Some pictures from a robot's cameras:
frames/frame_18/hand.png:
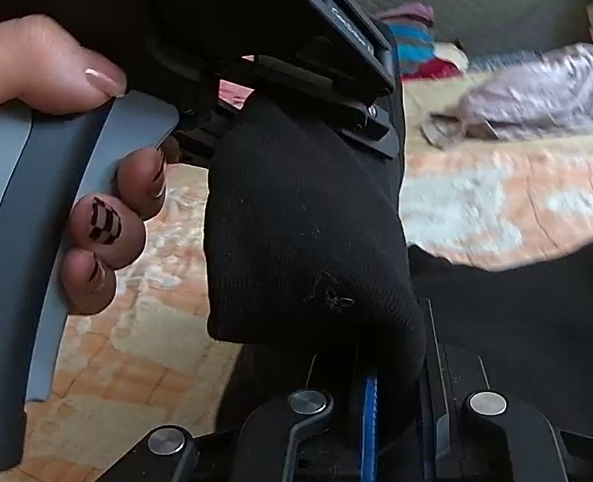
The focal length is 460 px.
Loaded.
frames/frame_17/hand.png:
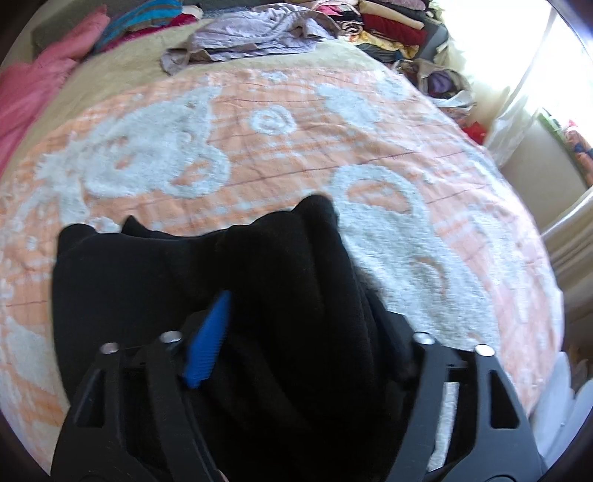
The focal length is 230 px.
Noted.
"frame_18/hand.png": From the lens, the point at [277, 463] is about 0.066 m away.
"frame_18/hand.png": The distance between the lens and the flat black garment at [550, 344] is 0.216 m.
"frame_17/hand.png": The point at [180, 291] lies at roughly 0.130 m from the camera.
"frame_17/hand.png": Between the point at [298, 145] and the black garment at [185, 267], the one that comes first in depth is the black garment at [185, 267].
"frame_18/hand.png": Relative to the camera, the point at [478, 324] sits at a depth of 0.255 m.
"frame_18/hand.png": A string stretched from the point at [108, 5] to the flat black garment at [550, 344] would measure 0.247 m.
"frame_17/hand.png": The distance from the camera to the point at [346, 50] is 0.524 m.
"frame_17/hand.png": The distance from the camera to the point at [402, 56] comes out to 1.052 m.
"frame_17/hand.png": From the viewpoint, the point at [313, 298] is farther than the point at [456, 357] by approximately 0.037 m.
